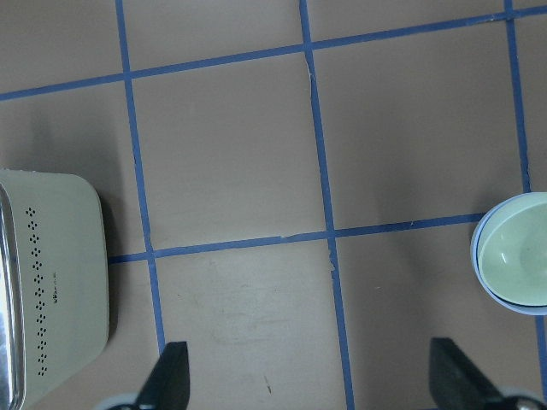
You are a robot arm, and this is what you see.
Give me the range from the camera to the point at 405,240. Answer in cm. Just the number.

48.9

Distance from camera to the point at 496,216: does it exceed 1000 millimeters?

No.

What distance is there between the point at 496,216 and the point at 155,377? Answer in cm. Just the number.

42.1

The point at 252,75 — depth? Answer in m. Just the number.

0.500

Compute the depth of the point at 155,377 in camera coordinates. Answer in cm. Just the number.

11.9

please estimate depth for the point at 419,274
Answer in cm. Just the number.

48.9

